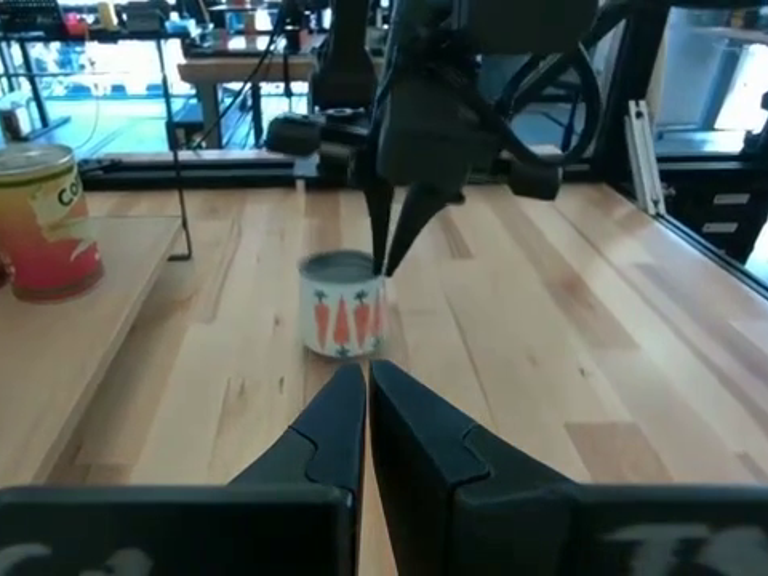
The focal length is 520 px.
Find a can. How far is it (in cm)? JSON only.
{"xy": [26, 173], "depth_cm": 32.2}
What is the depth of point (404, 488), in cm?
7.6
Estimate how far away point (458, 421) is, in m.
0.08
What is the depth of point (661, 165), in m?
0.69
